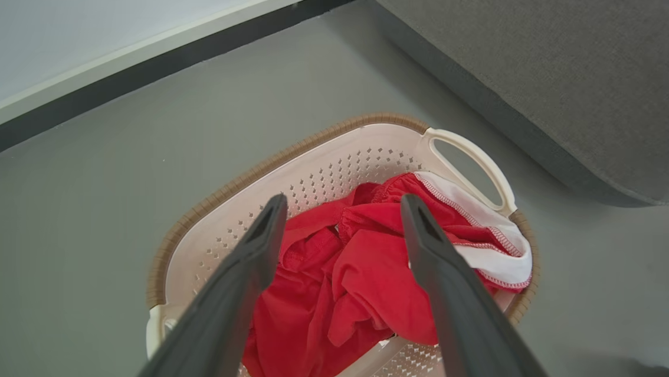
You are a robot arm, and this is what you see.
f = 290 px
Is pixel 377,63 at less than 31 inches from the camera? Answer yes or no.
Yes
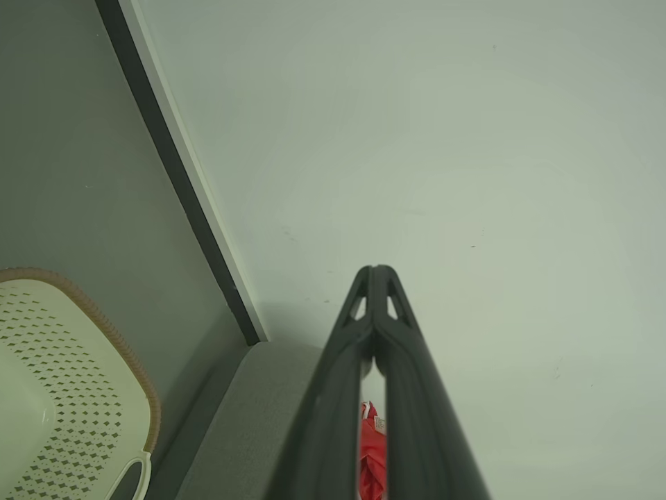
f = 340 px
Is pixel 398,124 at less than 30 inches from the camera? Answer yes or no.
Yes
